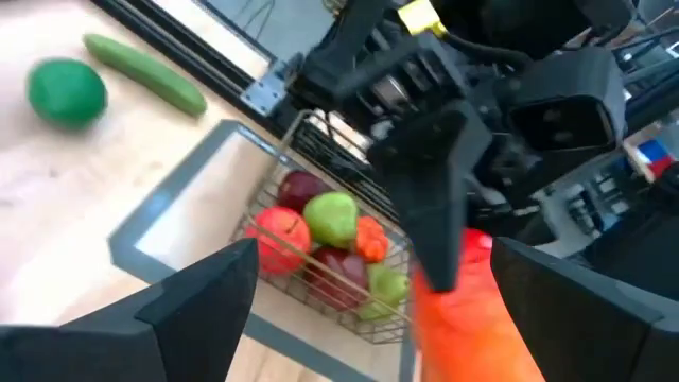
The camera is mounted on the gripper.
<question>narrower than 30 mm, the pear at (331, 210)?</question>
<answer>no</answer>
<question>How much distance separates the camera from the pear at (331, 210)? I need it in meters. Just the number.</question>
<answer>0.432</answer>
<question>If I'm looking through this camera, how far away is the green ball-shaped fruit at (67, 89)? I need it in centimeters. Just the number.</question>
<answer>34.7</answer>
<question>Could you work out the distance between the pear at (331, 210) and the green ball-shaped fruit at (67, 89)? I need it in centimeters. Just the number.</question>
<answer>30.8</answer>
